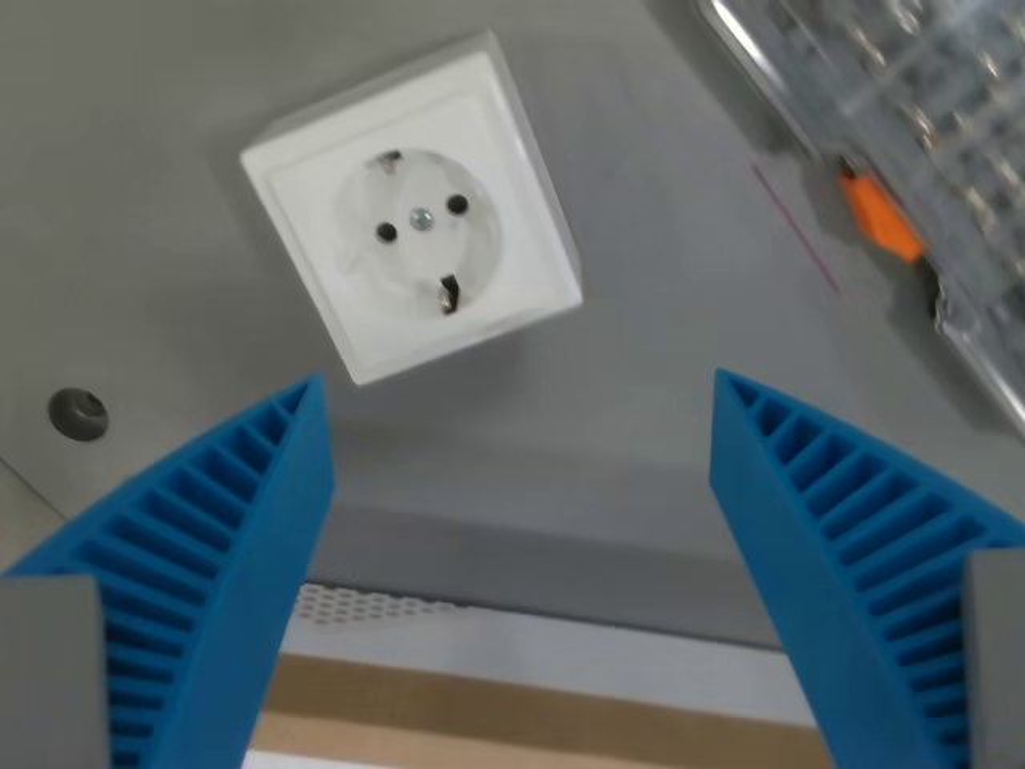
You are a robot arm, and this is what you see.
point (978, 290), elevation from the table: 0.02 metres.
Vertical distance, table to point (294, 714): 0.06 metres.
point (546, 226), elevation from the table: 0.05 metres.
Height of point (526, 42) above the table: 0.00 metres.
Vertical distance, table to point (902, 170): 0.02 metres.
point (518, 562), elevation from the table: 0.00 metres.
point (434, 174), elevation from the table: 0.03 metres.
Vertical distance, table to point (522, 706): 0.04 metres.
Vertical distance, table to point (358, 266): 0.04 metres.
